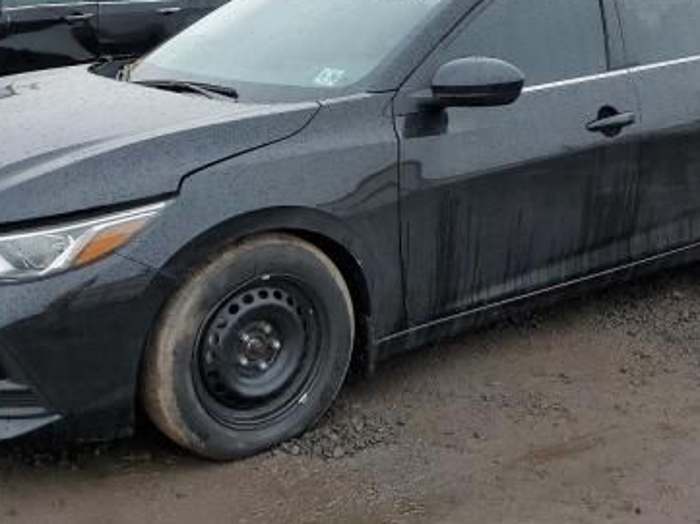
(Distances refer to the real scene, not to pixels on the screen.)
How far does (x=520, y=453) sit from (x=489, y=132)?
113cm

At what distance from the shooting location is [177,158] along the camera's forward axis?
2.85 m

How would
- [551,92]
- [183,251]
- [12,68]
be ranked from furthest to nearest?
[12,68] > [551,92] > [183,251]

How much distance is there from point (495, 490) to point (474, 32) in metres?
1.63

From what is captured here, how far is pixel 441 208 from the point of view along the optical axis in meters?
3.33

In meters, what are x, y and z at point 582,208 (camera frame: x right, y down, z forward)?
(0.92, -0.21, 3.77)

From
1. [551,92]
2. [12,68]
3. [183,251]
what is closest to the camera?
[183,251]

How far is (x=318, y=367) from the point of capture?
321 cm

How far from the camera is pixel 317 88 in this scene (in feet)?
10.8

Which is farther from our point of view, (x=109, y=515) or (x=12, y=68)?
(x=12, y=68)

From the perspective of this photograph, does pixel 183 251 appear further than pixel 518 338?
No

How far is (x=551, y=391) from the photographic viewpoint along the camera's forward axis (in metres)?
3.69

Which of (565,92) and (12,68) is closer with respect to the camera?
(565,92)

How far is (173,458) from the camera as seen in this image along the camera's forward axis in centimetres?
310

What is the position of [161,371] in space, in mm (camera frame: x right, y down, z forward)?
(-559, 324, 2847)

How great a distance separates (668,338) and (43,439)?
2.72 meters

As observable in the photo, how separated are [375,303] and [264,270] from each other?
18.6 inches

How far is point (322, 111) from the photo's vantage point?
10.3 feet

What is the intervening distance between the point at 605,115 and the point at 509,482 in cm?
156

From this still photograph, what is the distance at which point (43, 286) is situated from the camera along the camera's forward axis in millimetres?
2626

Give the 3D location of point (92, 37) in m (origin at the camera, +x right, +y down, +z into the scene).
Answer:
(-2.59, -2.25, 9.49)

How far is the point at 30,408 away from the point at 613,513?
1.73m

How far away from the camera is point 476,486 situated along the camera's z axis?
3022 mm
